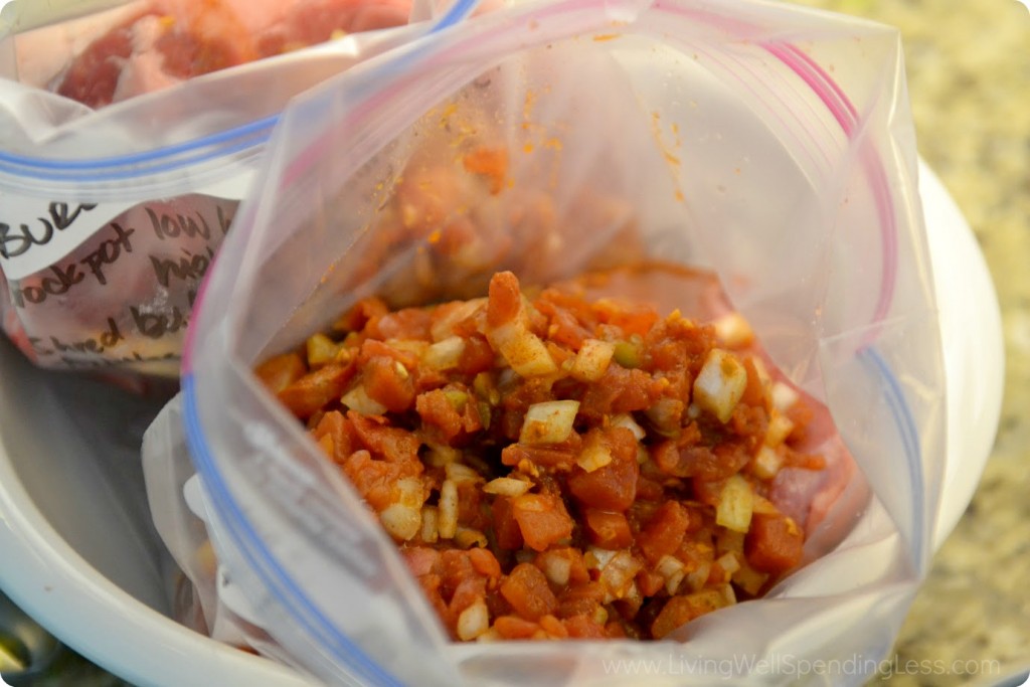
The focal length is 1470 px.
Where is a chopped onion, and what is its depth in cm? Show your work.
Position in the image: (720, 384)
Edges: (719, 420), (724, 351)
Span in pixels = sqrt((724 - 719)**2 + (420 - 351)**2) = 69 px
True span ~ 1.5 cm
Depth = focal length * true span / span in pixels = 1470 * 1.5 / 69 = 32.0 cm
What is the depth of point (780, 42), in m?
0.30
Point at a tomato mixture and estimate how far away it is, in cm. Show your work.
Position in the image: (558, 458)
Edges: (262, 379), (802, 531)
Span in pixels = sqrt((802 - 262)**2 + (531 - 379)**2) = 561 px
True span ~ 11.9 cm
Depth = focal length * true span / span in pixels = 1470 * 11.9 / 561 = 31.2 cm
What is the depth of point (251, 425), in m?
0.26
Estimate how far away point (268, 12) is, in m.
0.32
